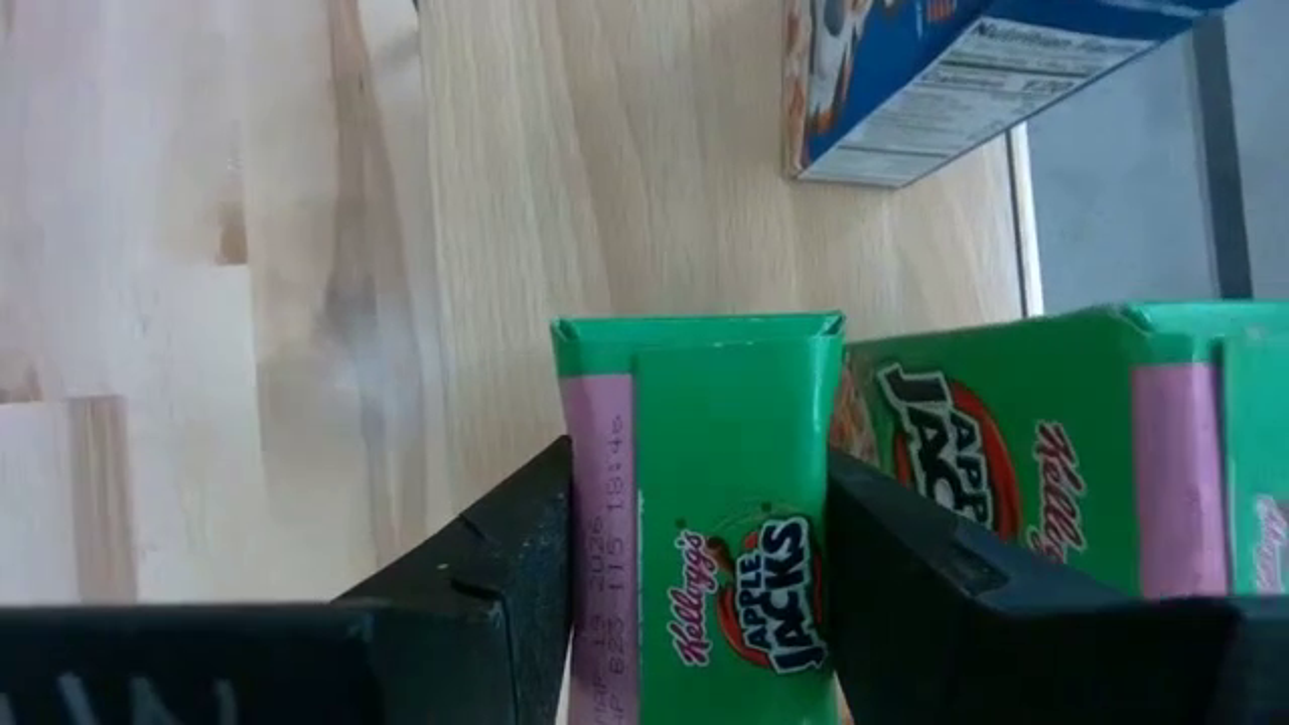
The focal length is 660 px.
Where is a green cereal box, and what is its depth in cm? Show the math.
Location: (695, 393)
Endpoints: (575, 519), (822, 519)
Apparent size = 822 − 575 = 247 px
True size ≈ 3.2 cm
Distance from the camera = focal length × true size ÷ apparent size = 660 × 3.2 ÷ 247 = 8.6 cm
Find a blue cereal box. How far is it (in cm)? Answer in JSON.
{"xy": [915, 73], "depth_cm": 13.9}
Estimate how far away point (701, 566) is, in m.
0.08
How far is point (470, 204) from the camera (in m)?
0.21
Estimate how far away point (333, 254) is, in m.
0.24
